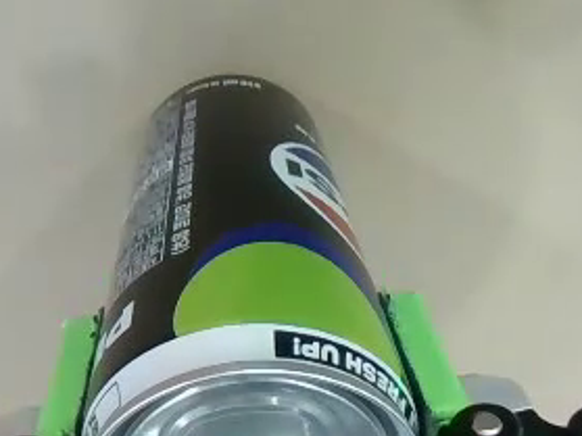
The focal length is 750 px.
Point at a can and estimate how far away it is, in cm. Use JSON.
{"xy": [249, 426], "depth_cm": 10.5}
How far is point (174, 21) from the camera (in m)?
0.229
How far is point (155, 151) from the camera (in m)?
0.196
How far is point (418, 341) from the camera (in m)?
0.124
